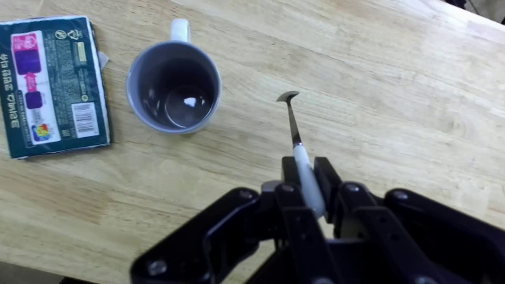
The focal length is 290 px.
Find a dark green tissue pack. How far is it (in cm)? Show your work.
Pixel: (51, 84)
Opposite edges: (40, 18), (60, 151)
Span in the image = √((60 − 40)² + (151 − 18)²) = 134 px
Actual span ≈ 15.8 cm
Depth = focal length × actual span ÷ span in the image = 290 × 15.8 ÷ 134 = 34.2 cm
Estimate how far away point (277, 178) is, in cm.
40.2
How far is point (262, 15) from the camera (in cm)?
40.4
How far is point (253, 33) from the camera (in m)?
0.402
